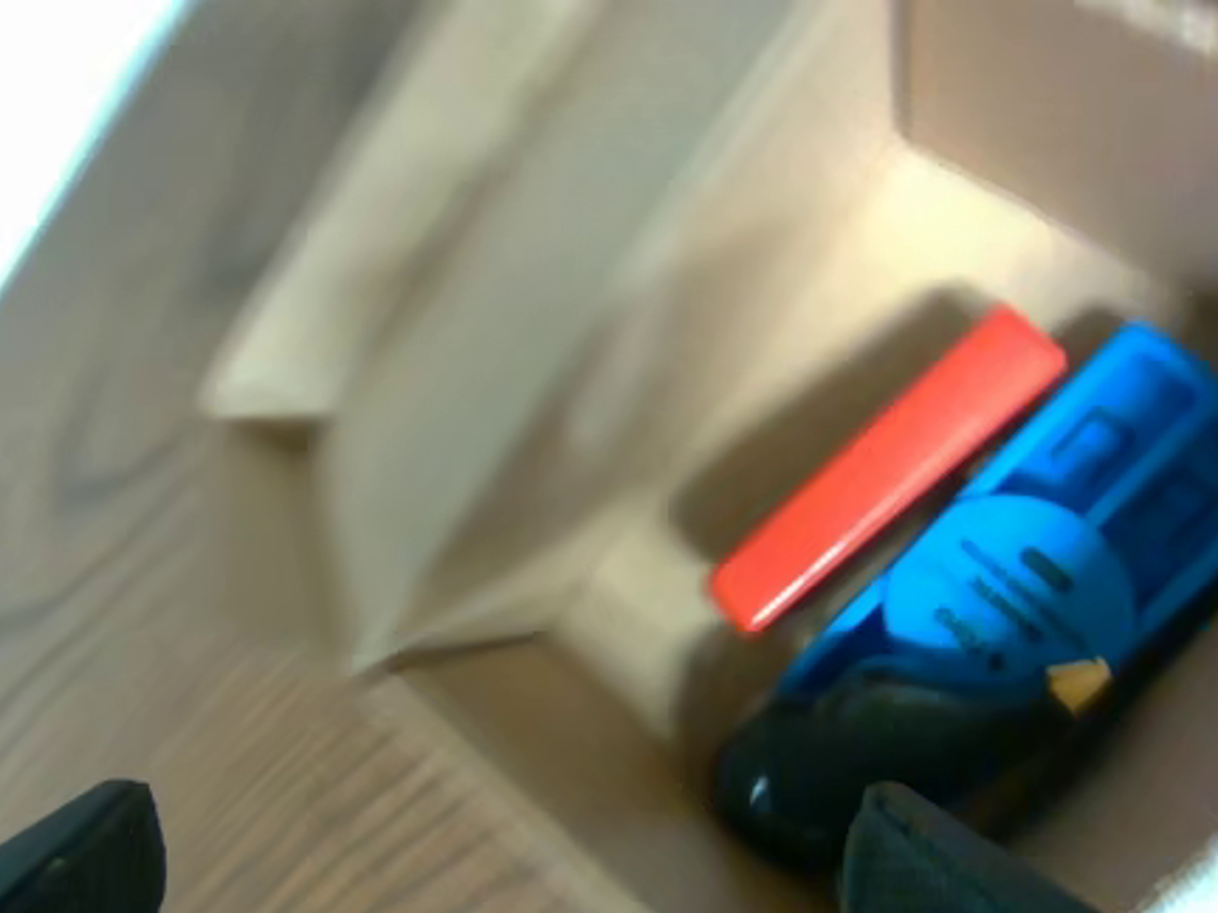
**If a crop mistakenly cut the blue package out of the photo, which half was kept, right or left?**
left

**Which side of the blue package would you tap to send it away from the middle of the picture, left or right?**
left

